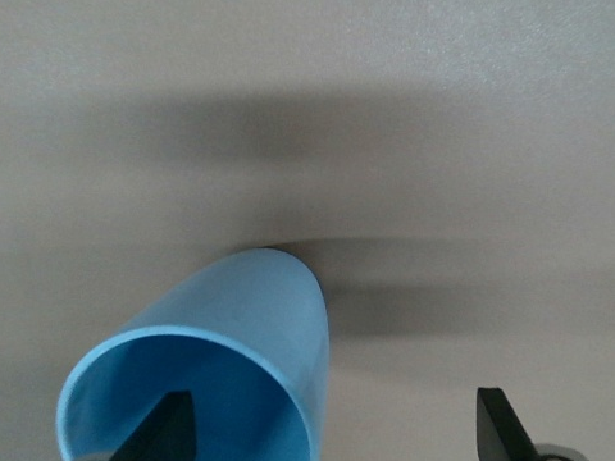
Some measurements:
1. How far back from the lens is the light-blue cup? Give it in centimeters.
approximately 13.7 centimetres
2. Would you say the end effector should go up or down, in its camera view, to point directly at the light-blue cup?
up
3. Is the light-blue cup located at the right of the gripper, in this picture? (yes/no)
no
